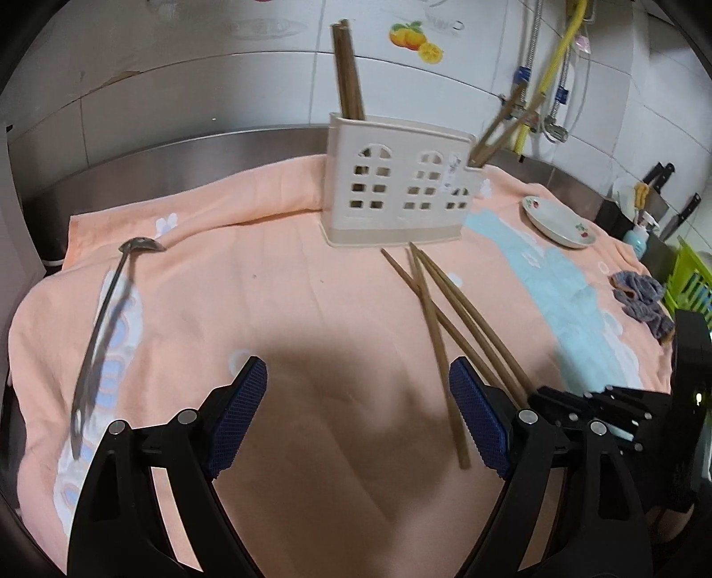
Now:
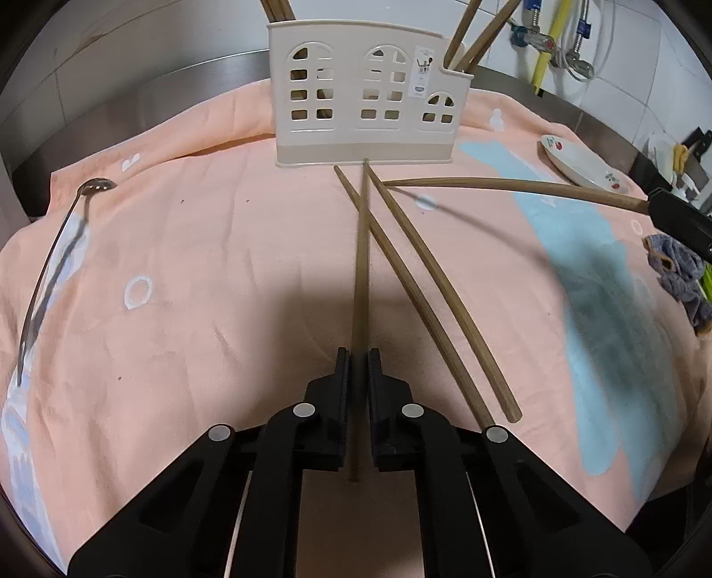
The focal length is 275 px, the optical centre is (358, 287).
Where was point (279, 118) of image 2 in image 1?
[339, 205]
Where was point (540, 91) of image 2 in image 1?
[521, 157]
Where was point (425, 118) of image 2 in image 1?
[448, 207]
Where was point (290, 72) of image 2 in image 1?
[354, 167]
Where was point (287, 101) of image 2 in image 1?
[347, 191]
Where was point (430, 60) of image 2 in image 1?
[458, 162]
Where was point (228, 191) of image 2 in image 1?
[299, 271]
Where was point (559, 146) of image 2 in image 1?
[536, 204]
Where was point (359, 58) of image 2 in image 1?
[411, 161]
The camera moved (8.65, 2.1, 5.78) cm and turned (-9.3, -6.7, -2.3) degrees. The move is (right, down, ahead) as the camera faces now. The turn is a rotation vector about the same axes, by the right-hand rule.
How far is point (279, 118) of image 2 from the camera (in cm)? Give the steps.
Match in image 1: (339, 205)
Lens distortion: too large to triangulate
Depth by eye ≈ 20.2 cm
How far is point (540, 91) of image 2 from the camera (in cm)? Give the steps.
Match in image 1: (521, 157)
Lens distortion: too large to triangulate
Depth by eye ≈ 32.4 cm
